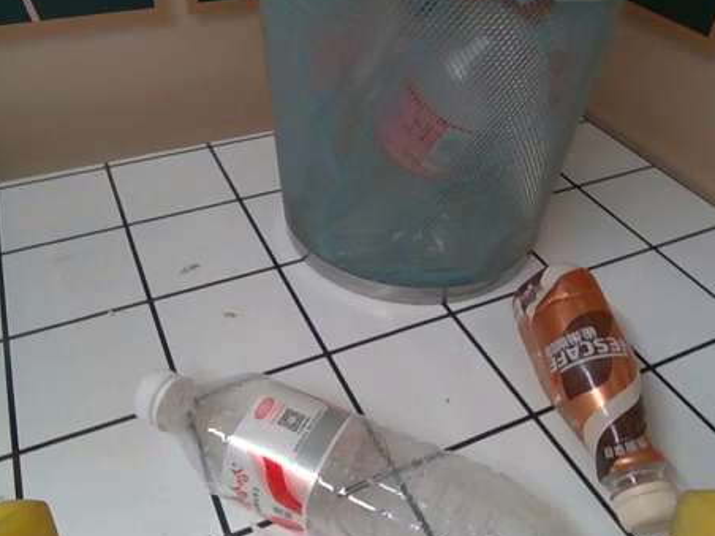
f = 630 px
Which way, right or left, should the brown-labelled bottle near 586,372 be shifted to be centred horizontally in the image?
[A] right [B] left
[B]
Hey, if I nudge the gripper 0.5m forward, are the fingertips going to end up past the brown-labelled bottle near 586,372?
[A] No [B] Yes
[B]
